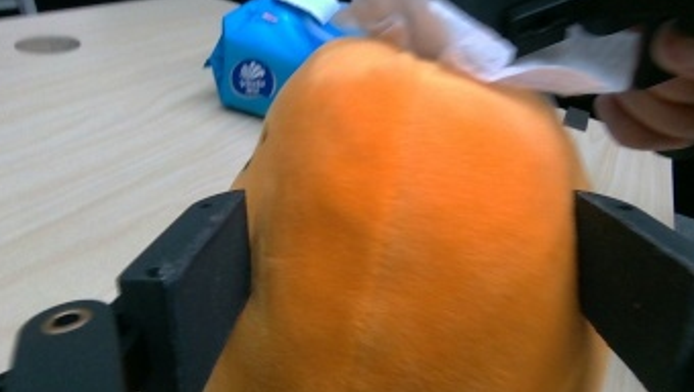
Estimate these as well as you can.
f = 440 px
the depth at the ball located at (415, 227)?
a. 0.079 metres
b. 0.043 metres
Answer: a
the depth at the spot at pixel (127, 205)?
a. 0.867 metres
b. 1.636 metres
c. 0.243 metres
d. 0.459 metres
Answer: c
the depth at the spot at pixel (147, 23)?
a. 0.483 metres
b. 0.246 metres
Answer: a
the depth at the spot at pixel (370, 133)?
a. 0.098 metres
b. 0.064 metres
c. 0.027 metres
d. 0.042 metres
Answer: a
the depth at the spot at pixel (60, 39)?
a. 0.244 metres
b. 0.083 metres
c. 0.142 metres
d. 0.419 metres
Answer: d
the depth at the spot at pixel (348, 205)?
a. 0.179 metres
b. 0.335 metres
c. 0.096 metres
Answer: c
